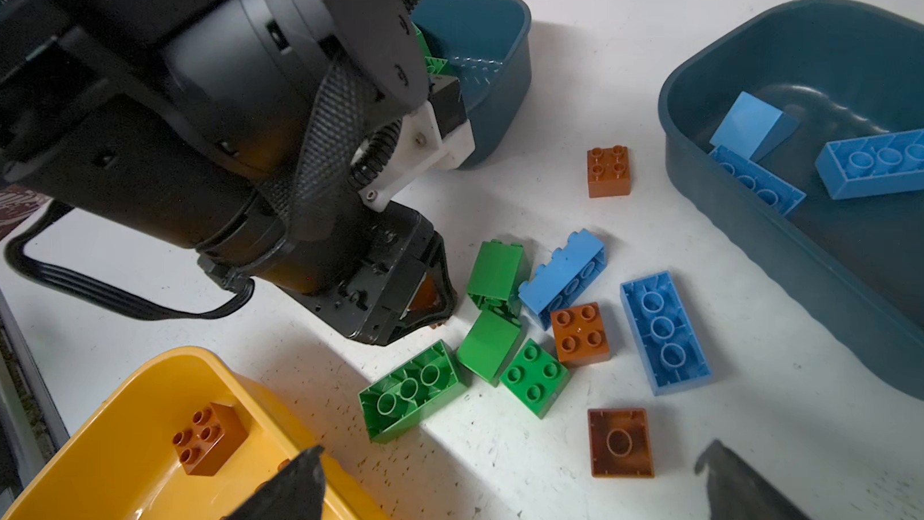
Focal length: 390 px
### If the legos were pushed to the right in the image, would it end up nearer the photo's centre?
no

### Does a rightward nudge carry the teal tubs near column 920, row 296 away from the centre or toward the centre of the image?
away from the centre

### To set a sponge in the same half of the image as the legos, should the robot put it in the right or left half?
right

